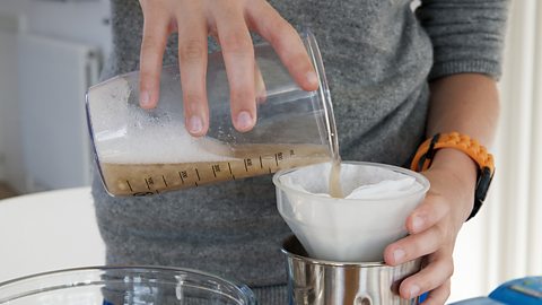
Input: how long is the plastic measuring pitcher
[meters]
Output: 0.170 m
